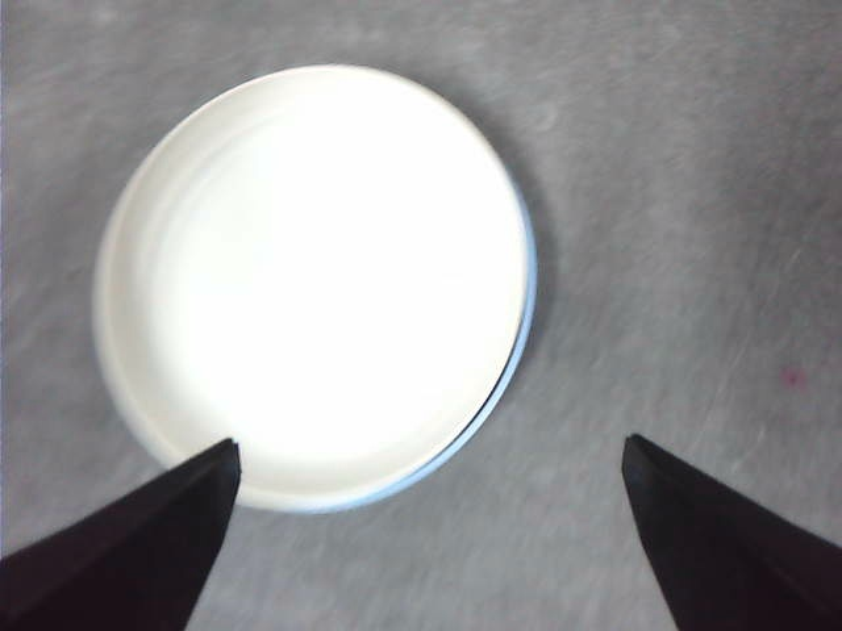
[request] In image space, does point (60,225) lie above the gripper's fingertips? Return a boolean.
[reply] True.
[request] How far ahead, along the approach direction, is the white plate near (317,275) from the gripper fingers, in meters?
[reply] 0.194 m.
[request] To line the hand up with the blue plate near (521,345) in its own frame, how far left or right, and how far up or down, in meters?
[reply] Right 0.039 m / down 0.036 m.
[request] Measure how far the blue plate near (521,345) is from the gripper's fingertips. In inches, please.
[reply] 5.7 in.
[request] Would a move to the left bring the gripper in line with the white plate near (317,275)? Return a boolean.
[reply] True
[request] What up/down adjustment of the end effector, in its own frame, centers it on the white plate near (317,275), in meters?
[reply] Down 0.022 m.
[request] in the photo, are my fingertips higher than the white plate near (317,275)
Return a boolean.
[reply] False.
